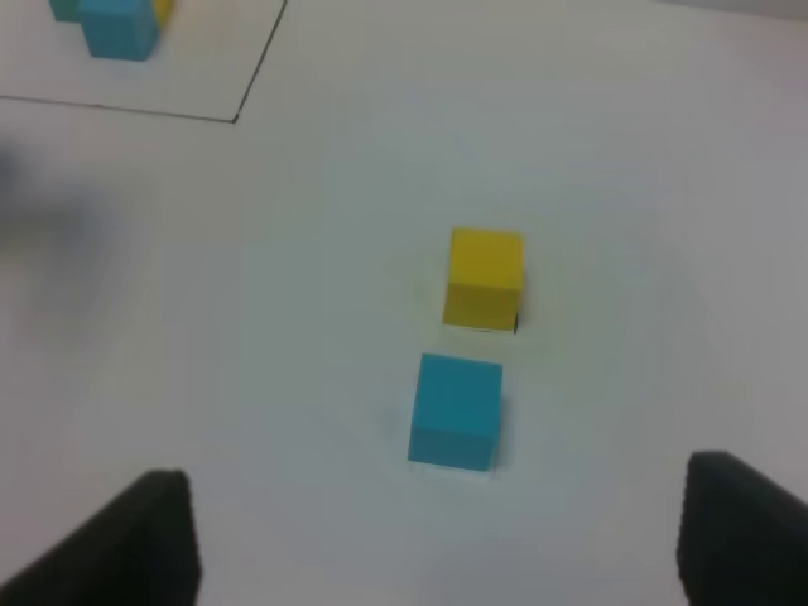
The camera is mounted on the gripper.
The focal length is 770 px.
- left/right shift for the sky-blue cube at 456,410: 2.8 cm to the right
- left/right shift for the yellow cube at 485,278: 4.8 cm to the right
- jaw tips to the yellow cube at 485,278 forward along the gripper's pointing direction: 28.5 cm
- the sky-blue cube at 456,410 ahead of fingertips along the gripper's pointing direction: 21.6 cm
